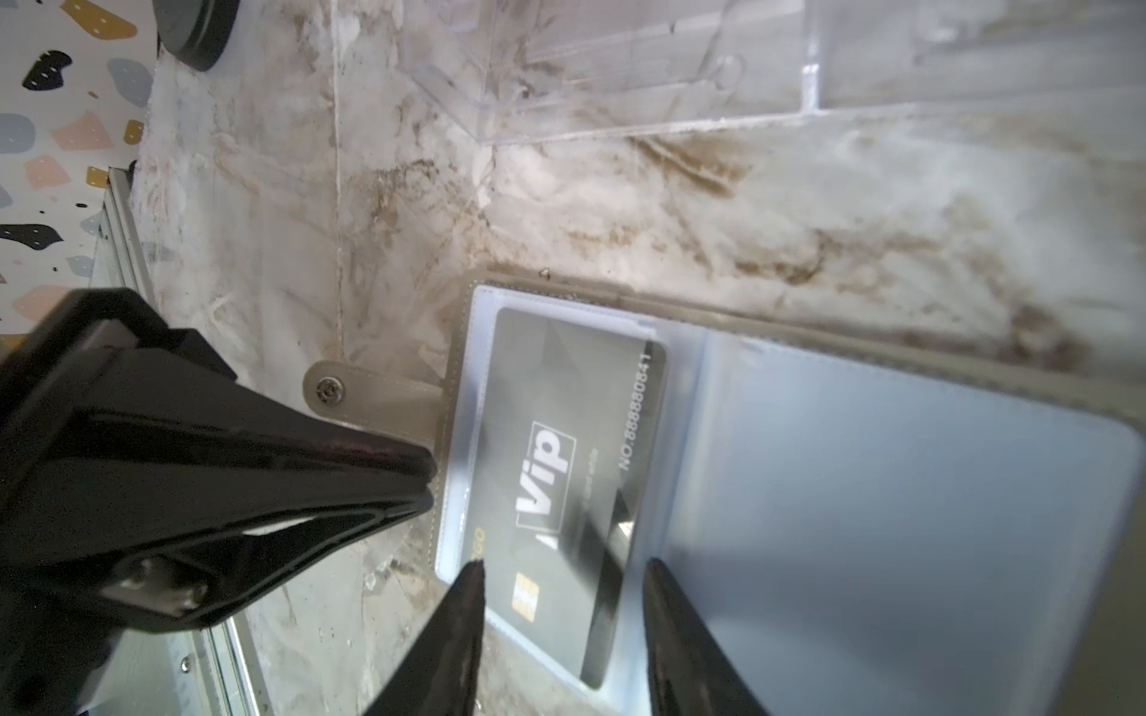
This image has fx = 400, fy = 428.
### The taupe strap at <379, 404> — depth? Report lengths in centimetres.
14.0 cm from the camera.

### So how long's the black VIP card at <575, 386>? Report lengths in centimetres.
around 8.7 cm

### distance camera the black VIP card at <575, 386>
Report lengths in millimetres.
Roughly 111 mm.

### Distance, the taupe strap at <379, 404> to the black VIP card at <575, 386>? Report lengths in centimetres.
Around 7.4 cm, point to point.

